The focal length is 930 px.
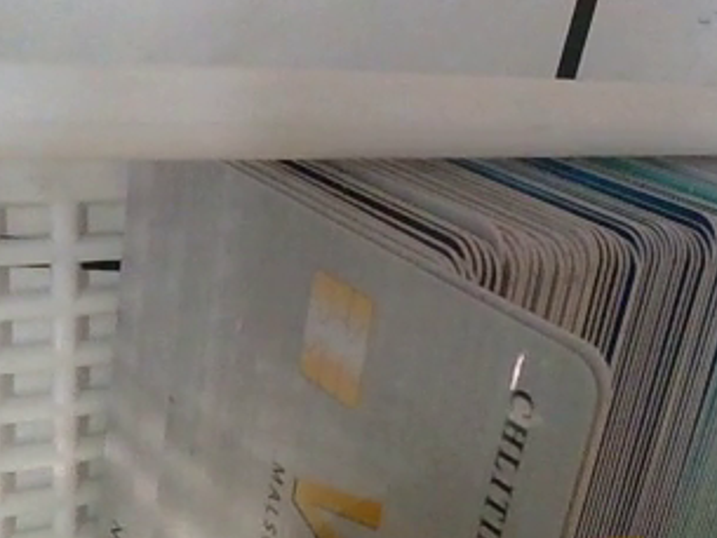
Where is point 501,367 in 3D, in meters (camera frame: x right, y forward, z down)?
(0.011, 0.071, 0.008)

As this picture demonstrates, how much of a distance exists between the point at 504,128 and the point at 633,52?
6.7cm

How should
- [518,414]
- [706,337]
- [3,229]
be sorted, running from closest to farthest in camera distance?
[518,414] → [706,337] → [3,229]

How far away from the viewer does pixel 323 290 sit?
8.2cm

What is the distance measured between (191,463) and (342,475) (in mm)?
27

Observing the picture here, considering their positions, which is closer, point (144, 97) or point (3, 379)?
point (144, 97)

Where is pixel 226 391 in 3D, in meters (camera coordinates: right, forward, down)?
(-0.013, 0.097, 0.012)

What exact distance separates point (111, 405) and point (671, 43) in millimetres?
104

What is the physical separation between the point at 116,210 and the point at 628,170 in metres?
0.064

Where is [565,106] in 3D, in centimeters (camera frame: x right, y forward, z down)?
(2.1, 9.4, -1.7)

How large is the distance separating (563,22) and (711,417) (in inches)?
2.67

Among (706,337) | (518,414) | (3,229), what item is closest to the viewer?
(518,414)

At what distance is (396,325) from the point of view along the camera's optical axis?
7.8 centimetres

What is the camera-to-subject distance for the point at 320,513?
0.284 feet

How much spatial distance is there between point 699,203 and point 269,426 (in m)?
0.050

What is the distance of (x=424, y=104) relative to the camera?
0.286 feet

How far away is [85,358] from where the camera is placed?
0.416 ft

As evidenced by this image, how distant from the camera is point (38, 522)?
13.4 centimetres

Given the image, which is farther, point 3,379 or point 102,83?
point 3,379

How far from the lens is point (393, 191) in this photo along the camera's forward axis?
0.276 ft

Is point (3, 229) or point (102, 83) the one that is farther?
point (3, 229)

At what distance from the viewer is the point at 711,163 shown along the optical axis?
0.109 m

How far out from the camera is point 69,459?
0.433 feet
